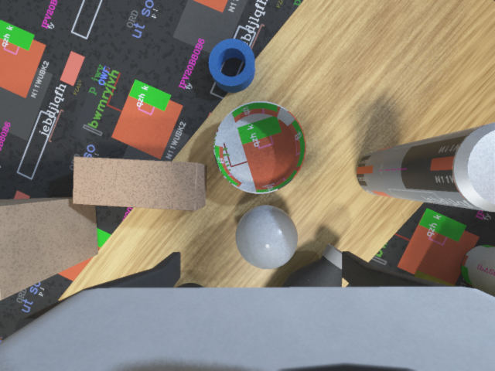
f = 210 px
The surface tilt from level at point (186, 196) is 0 degrees.
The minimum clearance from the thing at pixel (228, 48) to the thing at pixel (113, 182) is 4 in.
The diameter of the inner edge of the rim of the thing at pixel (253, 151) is 4 in.
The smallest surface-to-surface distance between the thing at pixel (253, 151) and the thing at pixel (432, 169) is 3 in.
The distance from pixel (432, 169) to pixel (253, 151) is 7 in.
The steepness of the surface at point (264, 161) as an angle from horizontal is 0 degrees.
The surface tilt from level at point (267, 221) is 41 degrees.
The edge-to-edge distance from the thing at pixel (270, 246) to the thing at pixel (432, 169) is 4 in.
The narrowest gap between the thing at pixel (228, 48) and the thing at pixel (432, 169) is 6 in.
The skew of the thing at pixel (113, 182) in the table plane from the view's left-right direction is 3 degrees.
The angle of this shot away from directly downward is 4 degrees.
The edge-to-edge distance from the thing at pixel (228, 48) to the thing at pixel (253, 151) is 1 in.
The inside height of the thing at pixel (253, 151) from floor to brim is 1 in.
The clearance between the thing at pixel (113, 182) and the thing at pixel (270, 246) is 2 in.
